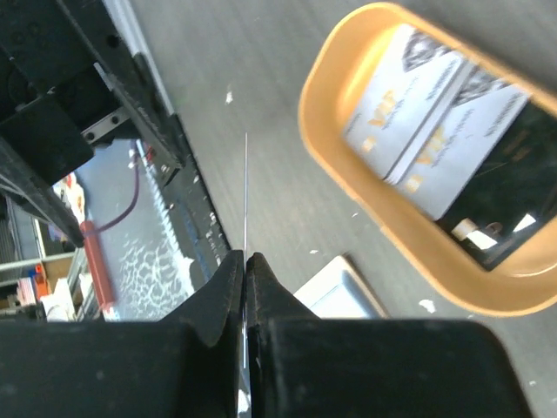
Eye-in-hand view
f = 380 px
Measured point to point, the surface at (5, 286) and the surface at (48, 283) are 56.4 cm apart.
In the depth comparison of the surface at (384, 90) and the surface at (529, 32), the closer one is the surface at (529, 32).
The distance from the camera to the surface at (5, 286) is 335.8 cm.
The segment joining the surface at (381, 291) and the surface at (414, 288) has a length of 2.7 cm.
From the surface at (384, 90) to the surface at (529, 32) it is 8.0 cm.
